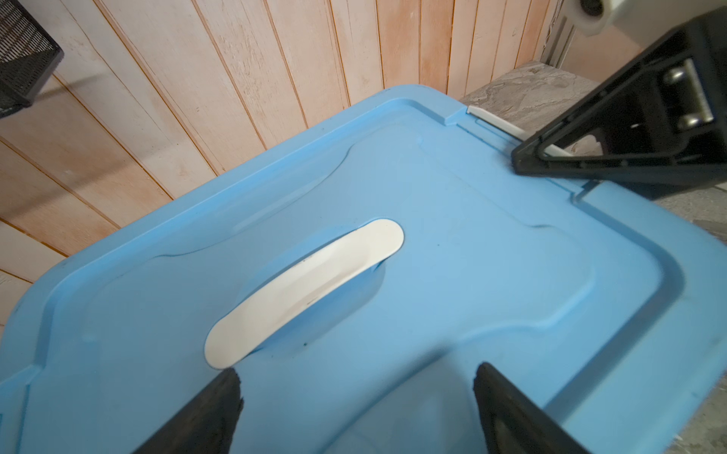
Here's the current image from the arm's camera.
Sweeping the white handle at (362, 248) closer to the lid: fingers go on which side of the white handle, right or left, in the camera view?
Left.
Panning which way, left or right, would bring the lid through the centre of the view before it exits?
Right.
